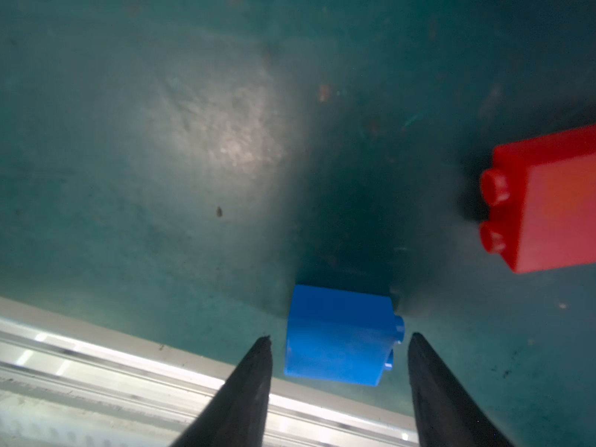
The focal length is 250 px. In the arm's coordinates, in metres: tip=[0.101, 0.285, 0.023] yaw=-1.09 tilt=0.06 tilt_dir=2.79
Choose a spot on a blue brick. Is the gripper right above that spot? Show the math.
Blue brick: at (335, 348)
Going straight down, the gripper lands at: (333, 359)
Offset right in the image ~ 0.001 m
Offset up in the image ~ 0.005 m
Image right, in the arm's axes = (cos(yaw), sin(yaw)) = (cos(-1.09), sin(-1.09)) = (0.462, -0.887)
Image up, in the arm's axes = (-sin(yaw), cos(yaw)) = (0.887, 0.462)
Move = offset right * image right + offset up * image up = 0.001 * (0.462, -0.887) + 0.005 * (0.887, 0.462) = (0.005, 0.001) m
New position = tip + move = (0.101, 0.285) + (0.005, 0.001) = (0.106, 0.286) m
Length of the move = sqrt(0.005**2 + 0.001**2) = 0.005 m
Lined up (within 0.02 m)? 0.005 < 0.02, so yes
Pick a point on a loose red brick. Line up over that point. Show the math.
Loose red brick: at (595, 197)
Going straight down, the gripper lands at: (333, 359)
Offset right in the image ~ 0.068 m
Offset up in the image ~ 0.063 m
Image right, in the arm's axes = (cos(yaw), sin(yaw)) = (cos(-1.09), sin(-1.09)) = (0.462, -0.887)
Image up, in the arm's axes = (-sin(yaw), cos(yaw)) = (0.887, 0.462)
Move = offset right * image right + offset up * image up = 0.068 * (0.462, -0.887) + 0.063 * (0.887, 0.462) = (0.087, -0.031) m
New position = tip + move = (0.101, 0.285) + (0.087, -0.031) = (0.188, 0.254) m
Length of the move = sqrt(0.087**2 + (-0.031)**2) = 0.092 m
Lined up before the move (within 0.02 m)? 0.092 >= 0.02, so no
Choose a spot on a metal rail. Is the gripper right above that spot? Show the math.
Metal rail: at (91, 371)
Going straight down, the gripper lands at: (333, 359)
Offset right in the image ~ -0.127 m
Offset up in the image ~ -0.040 m
Image right, in the arm's axes = (cos(yaw), sin(yaw)) = (cos(-1.09), sin(-1.09)) = (0.462, -0.887)
Image up, in the arm's axes = (-sin(yaw), cos(yaw)) = (0.887, 0.462)
Move = offset right * image right + offset up * image up = -0.127 * (0.462, -0.887) + (-0.040) * (0.887, 0.462) = (-0.094, 0.094) m
New position = tip + move = (0.101, 0.285) + (-0.094, 0.094) = (0.007, 0.379) m
Length of the move = sqrt((-0.094)**2 + 0.094**2) = 0.133 m
Lined up (within 0.02 m)? 0.133 >= 0.02, so no
